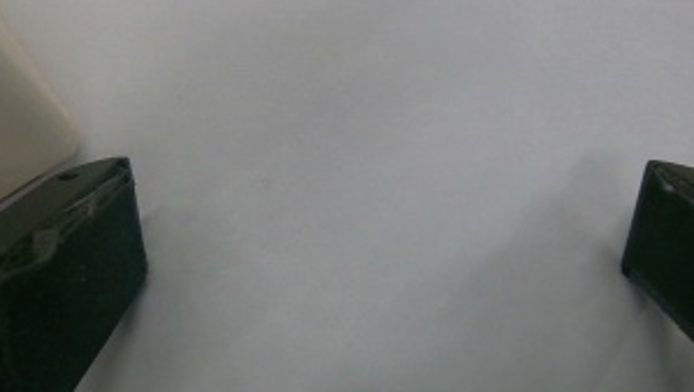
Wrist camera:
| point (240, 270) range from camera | 96 millimetres. |
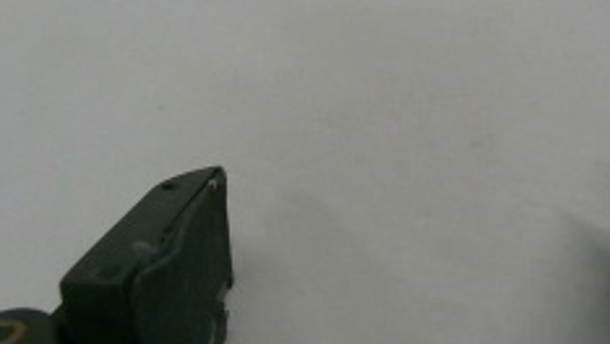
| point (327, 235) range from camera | 113 millimetres. |
